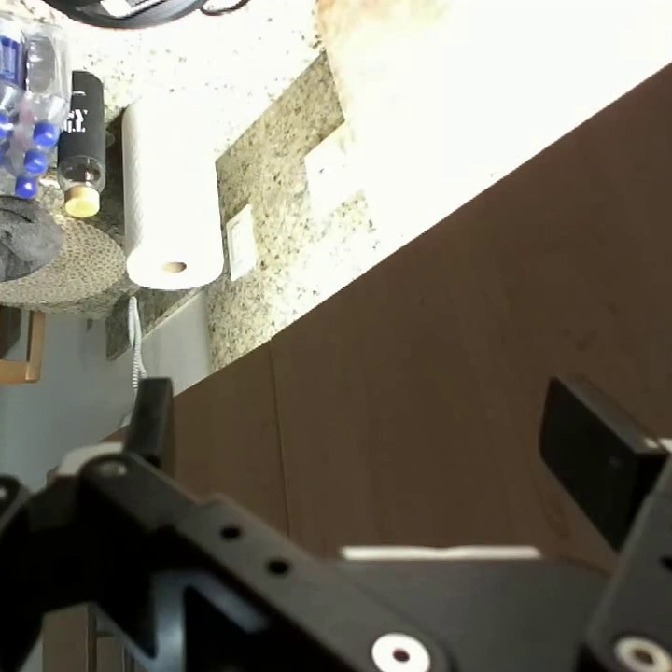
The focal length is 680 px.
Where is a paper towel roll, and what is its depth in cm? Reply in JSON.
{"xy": [171, 196], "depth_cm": 107.7}
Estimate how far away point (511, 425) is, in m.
0.370
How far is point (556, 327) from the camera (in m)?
0.356
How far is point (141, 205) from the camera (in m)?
1.080
